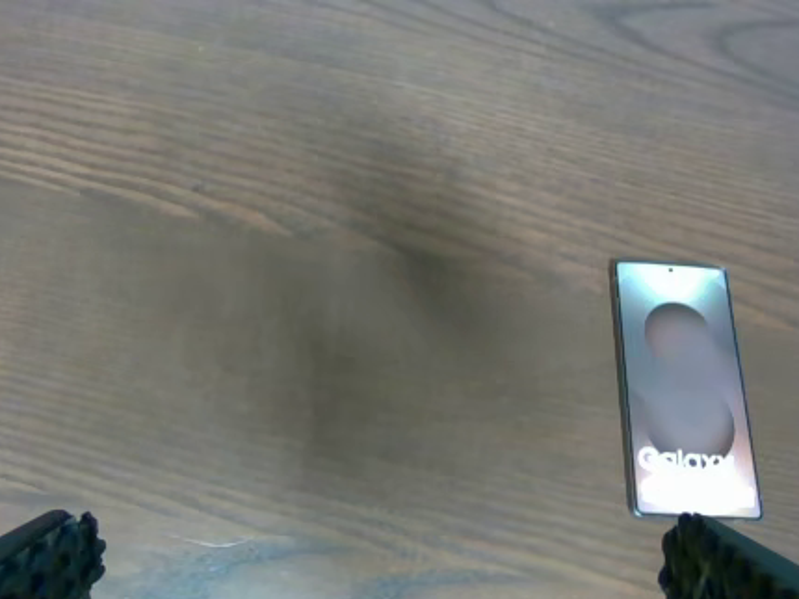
<question>I want to know how far the phone is from the camera.</question>
<answer>374 millimeters.</answer>
<question>Is the phone right of the gripper or left of it?</question>
<answer>Right.</answer>
